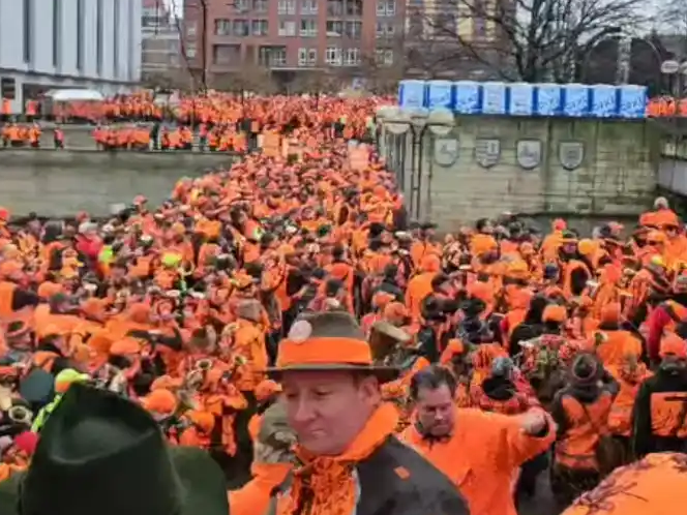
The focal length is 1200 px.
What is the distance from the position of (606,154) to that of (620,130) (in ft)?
2.18

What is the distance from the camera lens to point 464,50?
165 ft

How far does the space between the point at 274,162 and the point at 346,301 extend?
19.8m

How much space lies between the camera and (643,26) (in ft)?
168

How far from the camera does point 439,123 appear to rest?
83.7ft

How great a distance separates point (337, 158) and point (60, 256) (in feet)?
59.6

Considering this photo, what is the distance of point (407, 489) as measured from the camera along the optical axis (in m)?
2.96

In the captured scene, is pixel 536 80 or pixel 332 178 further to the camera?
pixel 536 80

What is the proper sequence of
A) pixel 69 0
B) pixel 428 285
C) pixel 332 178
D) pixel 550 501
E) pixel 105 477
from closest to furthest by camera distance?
pixel 105 477
pixel 550 501
pixel 428 285
pixel 332 178
pixel 69 0

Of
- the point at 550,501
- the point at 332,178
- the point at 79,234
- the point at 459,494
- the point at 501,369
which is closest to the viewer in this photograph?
the point at 459,494

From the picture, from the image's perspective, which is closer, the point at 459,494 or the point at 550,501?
the point at 459,494

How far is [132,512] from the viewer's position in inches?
83.8

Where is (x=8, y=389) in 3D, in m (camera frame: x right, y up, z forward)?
(-2.00, -0.79, 7.05)

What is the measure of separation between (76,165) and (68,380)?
30.4 m

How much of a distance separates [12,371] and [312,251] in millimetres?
7320

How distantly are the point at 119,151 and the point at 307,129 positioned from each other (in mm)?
9597

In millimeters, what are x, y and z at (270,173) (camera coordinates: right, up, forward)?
(-1722, 1989, 28320)

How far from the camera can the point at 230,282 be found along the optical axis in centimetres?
1282

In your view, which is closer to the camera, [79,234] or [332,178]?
[79,234]

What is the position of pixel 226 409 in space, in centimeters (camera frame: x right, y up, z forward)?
(-88, -114, 901)

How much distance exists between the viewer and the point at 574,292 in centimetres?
1372

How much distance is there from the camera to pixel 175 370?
31.4ft

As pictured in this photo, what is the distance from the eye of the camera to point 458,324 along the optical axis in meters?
10.4
